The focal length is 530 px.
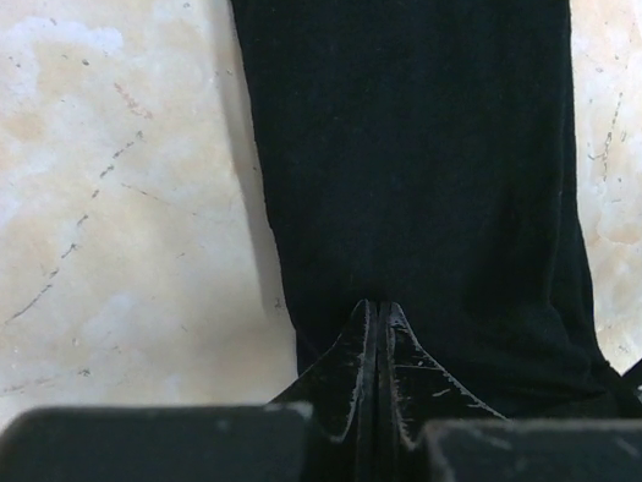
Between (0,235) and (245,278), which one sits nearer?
(0,235)

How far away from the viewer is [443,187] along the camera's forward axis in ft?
0.504

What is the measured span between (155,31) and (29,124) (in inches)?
1.33

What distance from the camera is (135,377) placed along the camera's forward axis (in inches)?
5.27

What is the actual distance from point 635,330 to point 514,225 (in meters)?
0.092

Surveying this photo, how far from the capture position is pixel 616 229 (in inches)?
7.55

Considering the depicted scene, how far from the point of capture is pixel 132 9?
12.2 cm

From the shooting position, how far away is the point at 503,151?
159mm

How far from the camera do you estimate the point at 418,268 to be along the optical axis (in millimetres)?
153

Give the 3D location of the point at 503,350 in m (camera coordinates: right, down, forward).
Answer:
(0.057, 0.035, 0.161)

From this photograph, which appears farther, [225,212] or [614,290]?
[614,290]

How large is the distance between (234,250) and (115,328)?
3.3 cm

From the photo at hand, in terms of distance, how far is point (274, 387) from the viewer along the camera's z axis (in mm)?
148

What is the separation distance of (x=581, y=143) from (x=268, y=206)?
0.377 feet

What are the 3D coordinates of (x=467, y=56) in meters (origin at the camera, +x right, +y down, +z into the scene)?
(0.043, -0.054, 0.151)

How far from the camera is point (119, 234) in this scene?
12.8 cm

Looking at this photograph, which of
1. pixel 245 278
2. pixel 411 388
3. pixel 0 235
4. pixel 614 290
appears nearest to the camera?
pixel 411 388

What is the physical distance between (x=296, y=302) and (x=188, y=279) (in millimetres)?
29

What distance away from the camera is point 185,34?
12.7cm

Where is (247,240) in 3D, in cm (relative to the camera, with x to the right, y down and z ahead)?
(-1.8, 0.0, 13.9)

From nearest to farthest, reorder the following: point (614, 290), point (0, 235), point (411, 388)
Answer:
point (411, 388) → point (0, 235) → point (614, 290)

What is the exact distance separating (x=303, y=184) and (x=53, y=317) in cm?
6.6

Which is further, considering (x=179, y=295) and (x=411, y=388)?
(x=179, y=295)
